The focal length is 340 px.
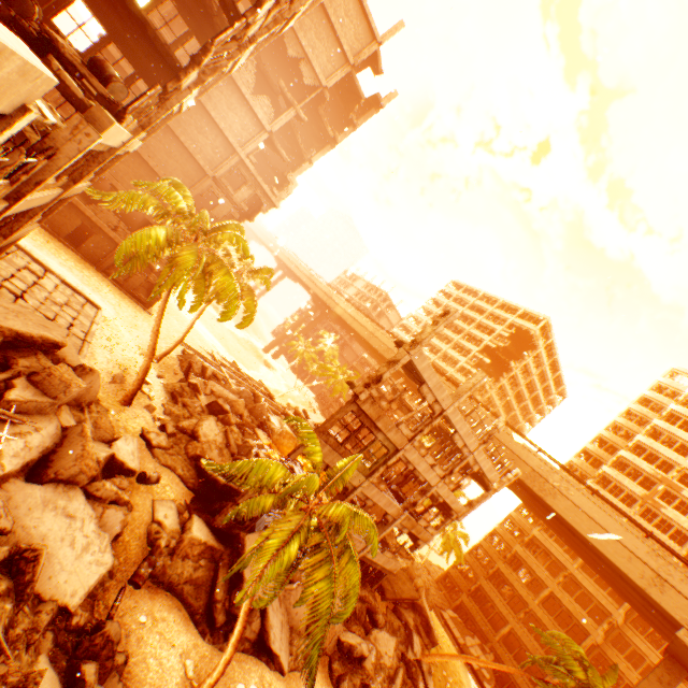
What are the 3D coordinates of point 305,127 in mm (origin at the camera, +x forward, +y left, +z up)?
(38688, 4292, 24361)

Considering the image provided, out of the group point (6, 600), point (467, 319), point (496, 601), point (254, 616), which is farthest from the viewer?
point (467, 319)

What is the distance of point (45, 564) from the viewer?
9180 mm

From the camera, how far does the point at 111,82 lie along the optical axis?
8383 millimetres

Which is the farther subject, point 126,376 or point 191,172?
point 191,172

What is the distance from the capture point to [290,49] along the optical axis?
2777 cm

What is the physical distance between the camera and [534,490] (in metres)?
30.7

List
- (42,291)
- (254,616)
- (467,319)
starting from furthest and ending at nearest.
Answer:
(467,319) → (42,291) → (254,616)

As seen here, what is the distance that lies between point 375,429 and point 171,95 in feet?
51.5

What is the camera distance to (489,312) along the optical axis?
67125 mm

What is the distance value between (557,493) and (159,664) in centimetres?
3070

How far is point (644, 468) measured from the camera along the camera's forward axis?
4150 centimetres

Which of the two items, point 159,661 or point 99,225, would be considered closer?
point 159,661

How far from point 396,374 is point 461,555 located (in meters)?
26.4

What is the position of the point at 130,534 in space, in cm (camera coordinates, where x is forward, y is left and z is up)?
(1295, 803, -718)

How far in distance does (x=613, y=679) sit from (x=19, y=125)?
1322 inches

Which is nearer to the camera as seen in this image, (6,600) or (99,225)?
(6,600)

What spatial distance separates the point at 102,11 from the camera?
13.8m

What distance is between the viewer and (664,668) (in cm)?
2331

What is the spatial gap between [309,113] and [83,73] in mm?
32656

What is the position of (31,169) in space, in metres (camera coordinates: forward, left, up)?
(7.41, 6.72, 3.76)

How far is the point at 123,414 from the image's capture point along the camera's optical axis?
1712 cm

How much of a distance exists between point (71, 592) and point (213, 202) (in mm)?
37888
